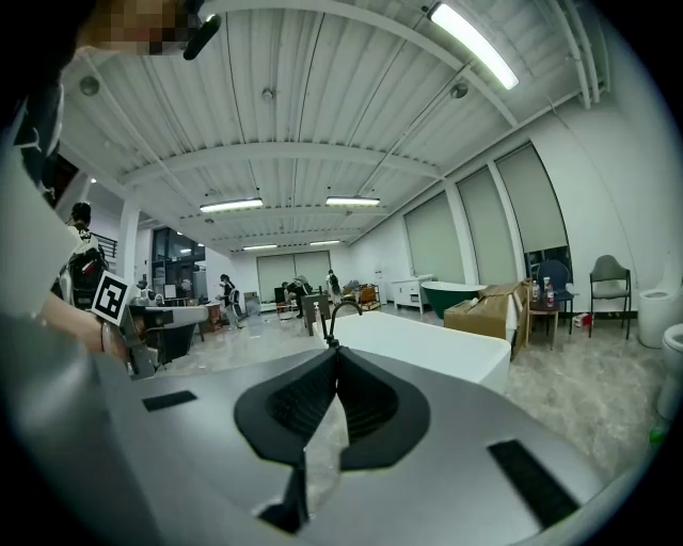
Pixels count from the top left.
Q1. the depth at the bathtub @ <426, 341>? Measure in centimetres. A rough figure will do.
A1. 82 centimetres

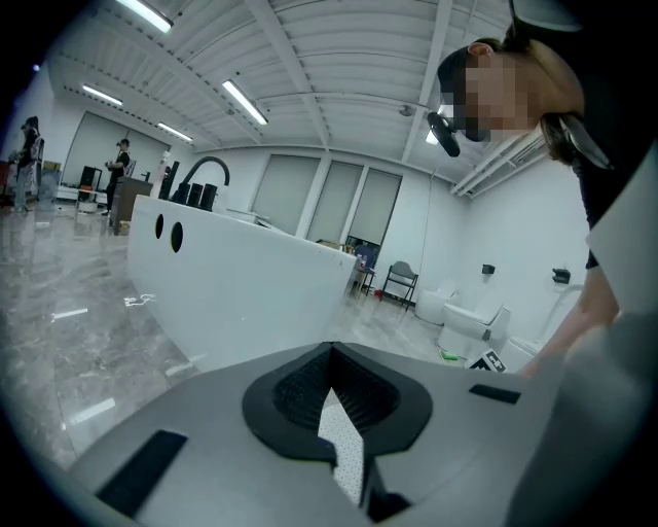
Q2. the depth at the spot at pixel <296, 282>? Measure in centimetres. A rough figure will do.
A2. 30 centimetres

